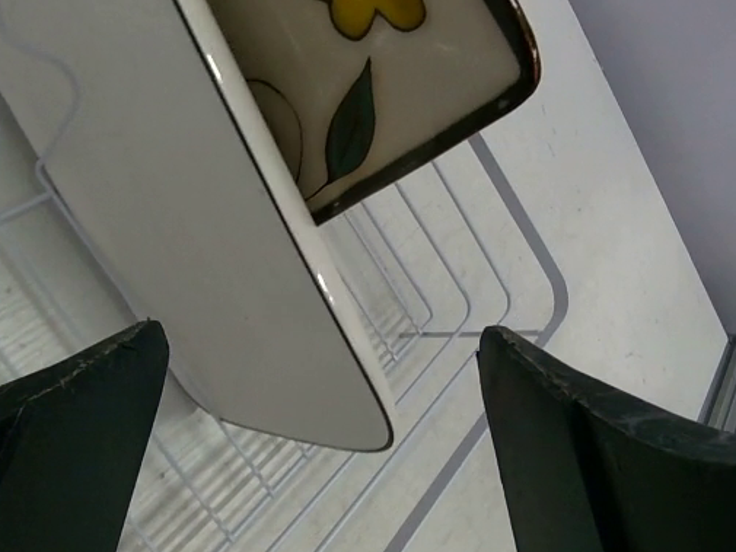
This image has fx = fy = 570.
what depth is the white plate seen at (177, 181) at 0.199 meters
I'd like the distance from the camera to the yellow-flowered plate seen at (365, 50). 0.183 meters
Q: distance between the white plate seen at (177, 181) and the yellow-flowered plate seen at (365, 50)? 0.079 meters
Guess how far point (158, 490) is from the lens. 0.286 meters
